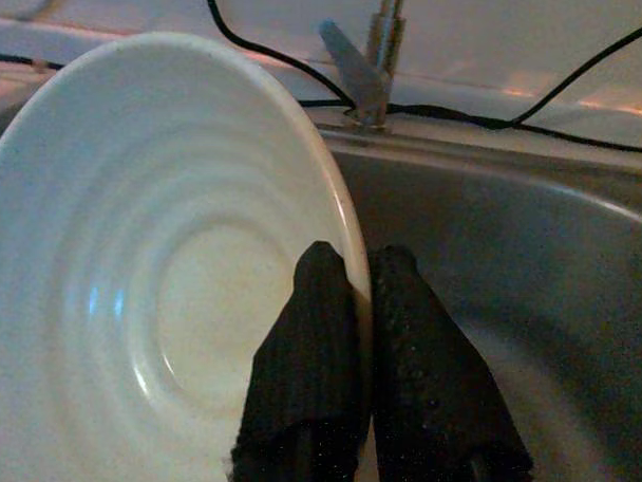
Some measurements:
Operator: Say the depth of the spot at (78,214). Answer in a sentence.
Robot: The camera is 15.8 centimeters from the spot at (78,214).
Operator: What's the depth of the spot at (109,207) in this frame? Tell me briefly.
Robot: 15.7 centimeters.
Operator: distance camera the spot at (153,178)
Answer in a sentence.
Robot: The spot at (153,178) sits about 15.0 centimeters away.
